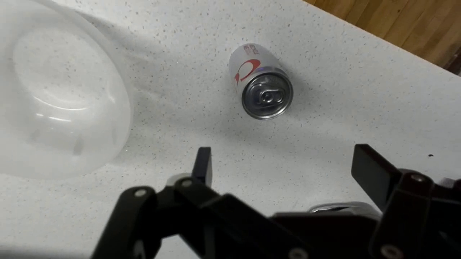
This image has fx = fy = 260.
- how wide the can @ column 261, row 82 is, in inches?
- Looks like 2.0 in.
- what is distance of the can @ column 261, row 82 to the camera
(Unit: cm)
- 25.5 cm.
